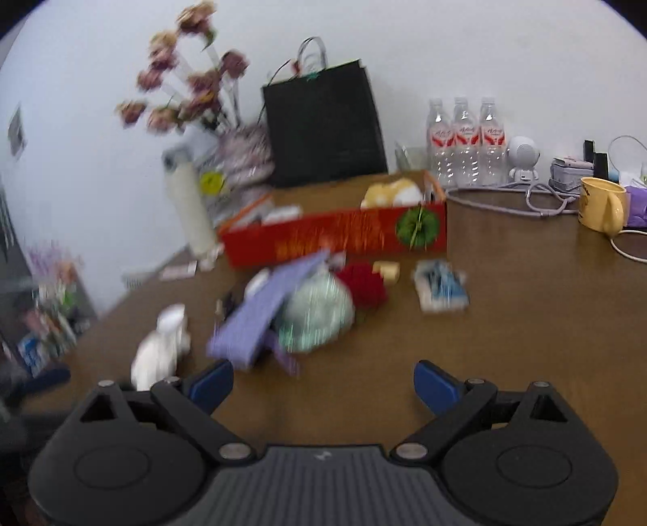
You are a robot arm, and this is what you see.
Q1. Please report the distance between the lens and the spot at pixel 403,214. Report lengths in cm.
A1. 36.1 centimeters

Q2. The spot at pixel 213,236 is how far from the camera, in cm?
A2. 58.0 centimeters

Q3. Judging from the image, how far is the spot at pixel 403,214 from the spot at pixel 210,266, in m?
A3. 0.345 meters

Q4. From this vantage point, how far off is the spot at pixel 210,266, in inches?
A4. 20.3 inches

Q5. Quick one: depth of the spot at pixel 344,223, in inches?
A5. 15.1 inches

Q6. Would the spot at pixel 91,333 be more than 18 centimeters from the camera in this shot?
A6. yes

